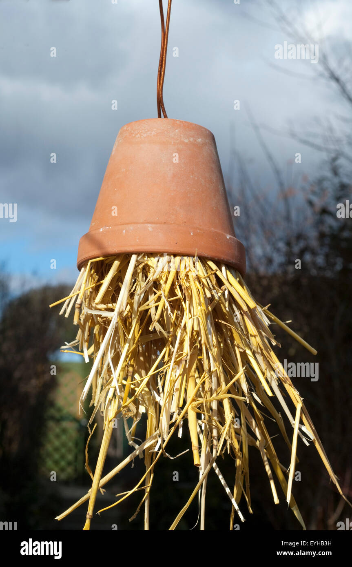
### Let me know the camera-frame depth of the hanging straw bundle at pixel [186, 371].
508 mm

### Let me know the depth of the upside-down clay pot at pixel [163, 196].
507 mm

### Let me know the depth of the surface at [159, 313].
490 mm

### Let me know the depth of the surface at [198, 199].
517 mm

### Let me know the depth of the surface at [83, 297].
523 mm

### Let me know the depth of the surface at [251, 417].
516 mm

